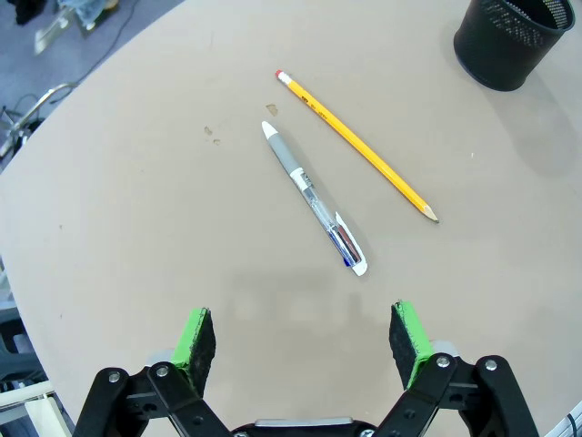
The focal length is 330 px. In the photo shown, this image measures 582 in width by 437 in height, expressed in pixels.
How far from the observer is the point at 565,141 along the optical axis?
0.22 m

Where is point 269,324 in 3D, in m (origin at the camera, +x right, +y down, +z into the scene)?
(-0.016, 0.078, 0.244)

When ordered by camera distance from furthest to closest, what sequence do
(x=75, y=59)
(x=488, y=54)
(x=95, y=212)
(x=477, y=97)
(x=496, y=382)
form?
(x=75, y=59)
(x=95, y=212)
(x=477, y=97)
(x=488, y=54)
(x=496, y=382)

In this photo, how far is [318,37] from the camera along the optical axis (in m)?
0.27

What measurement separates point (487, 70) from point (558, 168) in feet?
0.35

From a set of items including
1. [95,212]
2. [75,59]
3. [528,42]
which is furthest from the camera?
[75,59]

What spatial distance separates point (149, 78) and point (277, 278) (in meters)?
0.23

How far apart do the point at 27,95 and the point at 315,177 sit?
2115mm

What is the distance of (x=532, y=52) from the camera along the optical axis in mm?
175

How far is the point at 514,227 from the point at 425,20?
206 mm

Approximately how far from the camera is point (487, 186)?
231mm

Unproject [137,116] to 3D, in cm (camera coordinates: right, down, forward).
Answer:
(-14.9, -10.3, 28.6)

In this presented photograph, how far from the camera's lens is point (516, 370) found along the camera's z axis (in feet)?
0.68

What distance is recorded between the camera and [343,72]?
10.26 inches

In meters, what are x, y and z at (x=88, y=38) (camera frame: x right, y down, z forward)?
(-1.152, -1.048, 1.415)

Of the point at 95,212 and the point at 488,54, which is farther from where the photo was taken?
the point at 95,212

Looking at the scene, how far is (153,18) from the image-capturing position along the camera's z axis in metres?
1.36

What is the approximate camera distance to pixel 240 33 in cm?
28.1

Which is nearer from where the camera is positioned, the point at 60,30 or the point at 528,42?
the point at 528,42

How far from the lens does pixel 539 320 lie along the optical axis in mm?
209

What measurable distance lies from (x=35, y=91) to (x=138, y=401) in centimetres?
213.4

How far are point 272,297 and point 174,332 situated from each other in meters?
0.09

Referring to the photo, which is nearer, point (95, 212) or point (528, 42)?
point (528, 42)
